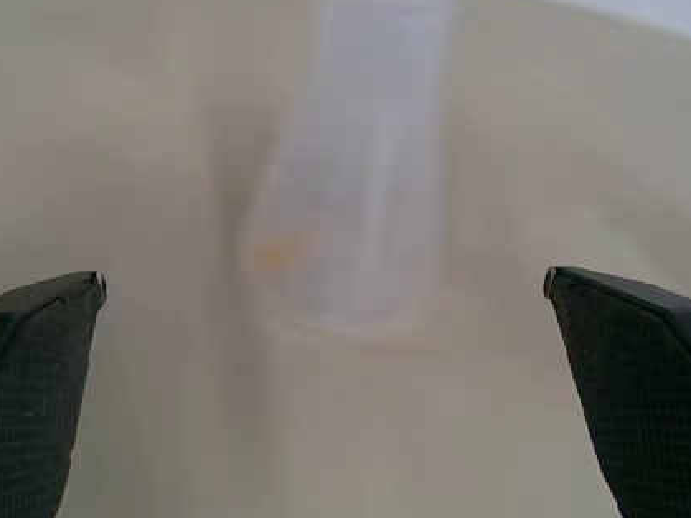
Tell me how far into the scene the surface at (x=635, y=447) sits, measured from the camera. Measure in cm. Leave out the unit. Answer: 8.0
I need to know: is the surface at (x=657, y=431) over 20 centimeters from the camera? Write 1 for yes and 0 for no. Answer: 0
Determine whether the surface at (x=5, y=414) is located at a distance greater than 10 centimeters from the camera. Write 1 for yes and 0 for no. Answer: 0
